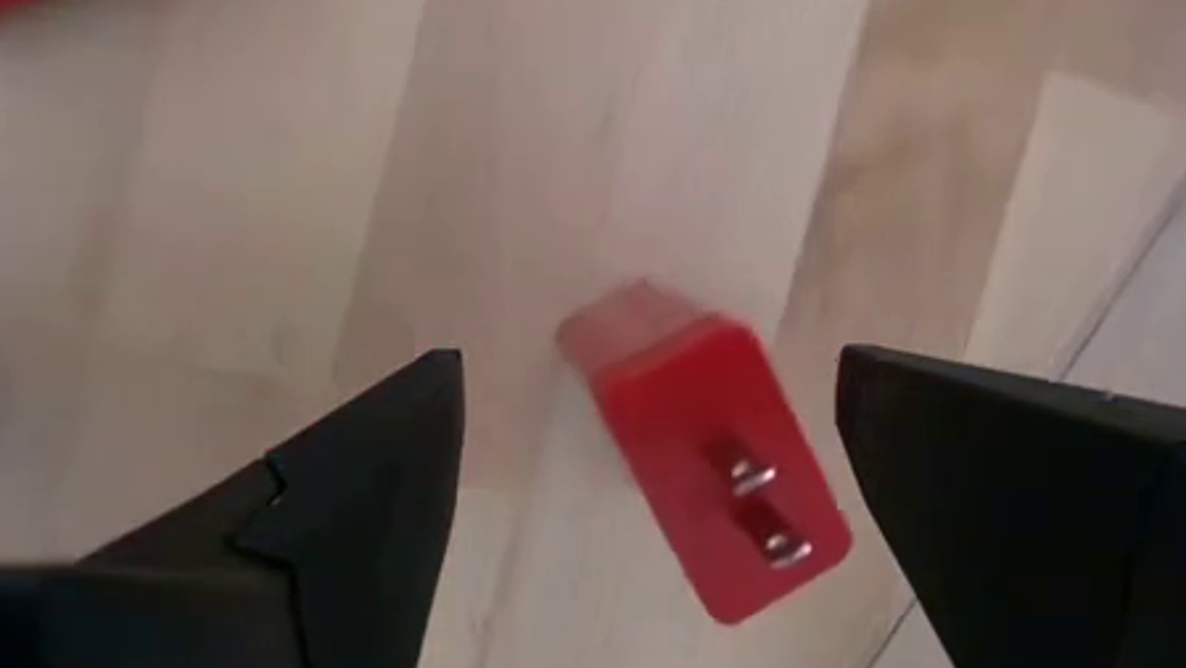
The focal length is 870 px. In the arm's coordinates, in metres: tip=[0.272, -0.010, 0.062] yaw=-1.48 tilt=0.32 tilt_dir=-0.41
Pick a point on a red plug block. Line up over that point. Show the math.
Red plug block: pixel (696, 442)
Where the gripper would land: (618, 348)
Gap right in the picture: about 0.011 m
Gap up in the picture: about -0.013 m
Picture right, in the arm's axes = (cos(yaw), sin(yaw)) = (cos(-1.48), sin(-1.48)) = (0.091, -0.996)
Picture up, in the arm's axes = (-sin(yaw), cos(yaw)) = (0.996, 0.091)
Move = gap right * picture right + gap up * picture up = 0.011 * (0.091, -0.996) + (-0.013) * (0.996, 0.091) = (-0.012, -0.012) m
Goal = tip + move = (0.272, -0.010) + (-0.012, -0.012) = (0.260, -0.022) m
Distance to move = sqrt((-0.012)^2 + (-0.012)^2) = 0.017 m
Lined up before the move (within 0.02 m)? 0.017 < 0.02, so yes
